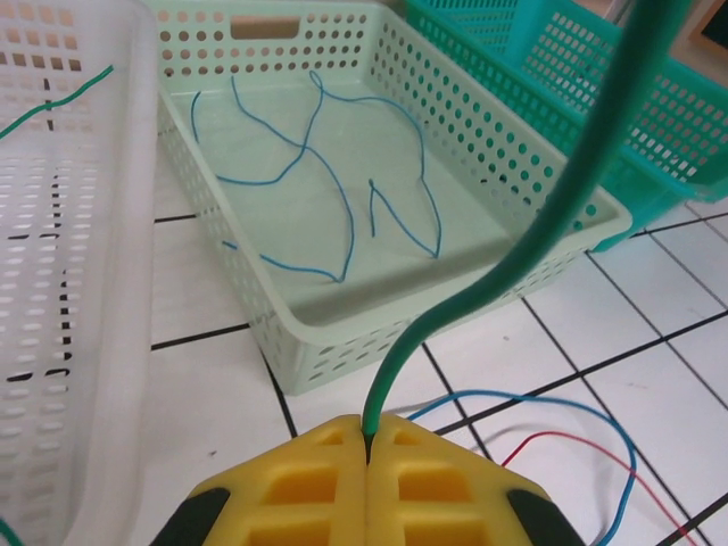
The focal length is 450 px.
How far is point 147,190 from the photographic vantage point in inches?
7.15

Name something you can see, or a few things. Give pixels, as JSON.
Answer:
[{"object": "green wire", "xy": [569, 205]}, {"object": "green strand", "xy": [54, 104]}]

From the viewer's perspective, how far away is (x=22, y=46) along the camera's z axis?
286 millimetres

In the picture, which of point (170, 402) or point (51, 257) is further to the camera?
point (51, 257)

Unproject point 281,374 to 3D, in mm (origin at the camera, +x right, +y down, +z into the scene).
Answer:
(-43, 53, 241)

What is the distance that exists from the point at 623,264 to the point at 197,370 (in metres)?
0.368

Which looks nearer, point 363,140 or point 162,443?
point 162,443

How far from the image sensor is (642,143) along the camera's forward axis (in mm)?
516

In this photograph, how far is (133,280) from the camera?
15.4 centimetres

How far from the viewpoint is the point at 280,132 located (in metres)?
0.406

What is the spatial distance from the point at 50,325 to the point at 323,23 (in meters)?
0.357

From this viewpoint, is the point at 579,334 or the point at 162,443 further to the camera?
the point at 579,334

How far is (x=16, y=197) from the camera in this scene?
29.1cm

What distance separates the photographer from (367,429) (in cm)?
8.3

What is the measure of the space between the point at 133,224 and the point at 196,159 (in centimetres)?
8.0

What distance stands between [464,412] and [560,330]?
11.3cm

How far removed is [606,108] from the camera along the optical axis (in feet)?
0.146

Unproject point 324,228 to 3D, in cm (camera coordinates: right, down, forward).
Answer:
(-2.8, -3.6, 34.1)
